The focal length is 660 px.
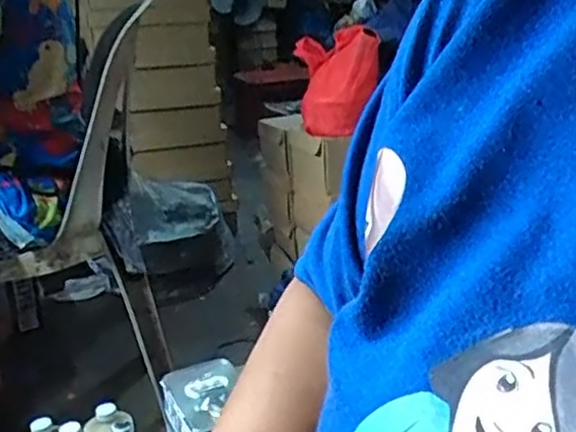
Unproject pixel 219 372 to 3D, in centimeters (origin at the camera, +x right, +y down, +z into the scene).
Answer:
(-10.1, 23.2, 97.4)

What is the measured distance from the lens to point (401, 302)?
8.16 inches

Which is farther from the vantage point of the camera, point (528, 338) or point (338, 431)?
point (338, 431)

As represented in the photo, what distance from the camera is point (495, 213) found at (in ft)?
0.637

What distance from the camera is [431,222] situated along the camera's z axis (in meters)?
0.200

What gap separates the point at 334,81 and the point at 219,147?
37.25 inches

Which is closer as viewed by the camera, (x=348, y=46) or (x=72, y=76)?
(x=72, y=76)

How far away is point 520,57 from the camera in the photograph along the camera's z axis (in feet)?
0.650

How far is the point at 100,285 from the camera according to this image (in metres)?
1.696

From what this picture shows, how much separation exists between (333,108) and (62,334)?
0.911 meters

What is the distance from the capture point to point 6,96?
3.042ft

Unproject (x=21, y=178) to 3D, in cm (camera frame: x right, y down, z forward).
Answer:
(-39.2, -5.4, 96.6)

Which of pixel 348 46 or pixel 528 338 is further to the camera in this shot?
pixel 348 46

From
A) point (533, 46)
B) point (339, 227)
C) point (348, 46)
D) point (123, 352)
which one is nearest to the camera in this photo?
point (533, 46)

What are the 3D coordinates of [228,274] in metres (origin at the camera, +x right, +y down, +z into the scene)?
(-0.163, 0.160, 1.808)

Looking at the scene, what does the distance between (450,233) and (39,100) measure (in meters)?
0.885

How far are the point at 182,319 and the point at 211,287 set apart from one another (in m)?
0.168

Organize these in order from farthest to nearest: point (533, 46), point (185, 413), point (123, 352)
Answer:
1. point (123, 352)
2. point (185, 413)
3. point (533, 46)

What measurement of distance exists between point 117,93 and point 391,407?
0.974 m

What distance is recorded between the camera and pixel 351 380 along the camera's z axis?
20.3 cm

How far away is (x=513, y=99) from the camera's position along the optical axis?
193 mm

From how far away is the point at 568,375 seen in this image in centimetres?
16.0

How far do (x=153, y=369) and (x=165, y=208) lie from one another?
595mm
